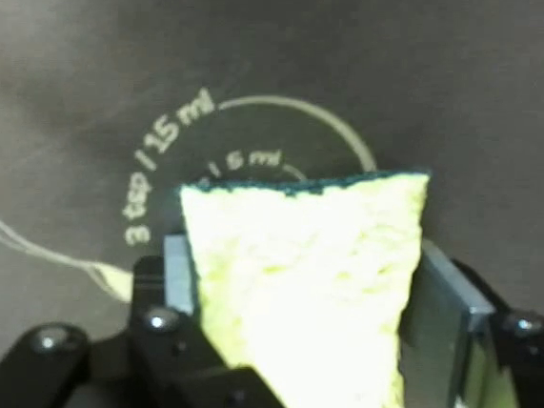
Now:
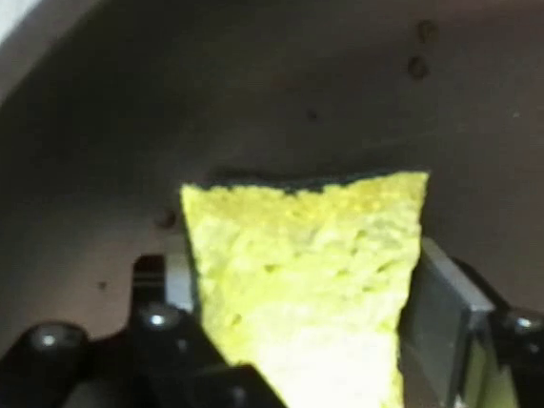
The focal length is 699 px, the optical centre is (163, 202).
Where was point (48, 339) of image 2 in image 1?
on the gripper
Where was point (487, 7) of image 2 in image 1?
out of view
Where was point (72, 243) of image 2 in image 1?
out of view
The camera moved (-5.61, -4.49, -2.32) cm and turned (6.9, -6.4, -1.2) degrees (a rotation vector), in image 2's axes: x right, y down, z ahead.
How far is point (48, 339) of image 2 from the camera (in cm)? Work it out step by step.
In image 1: it moves with the camera, so can't triangulate
Depth by eye: about 11.7 cm
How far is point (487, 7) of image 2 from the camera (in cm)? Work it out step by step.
In image 1: out of view, so can't triangulate
Depth by eye: about 14.8 cm
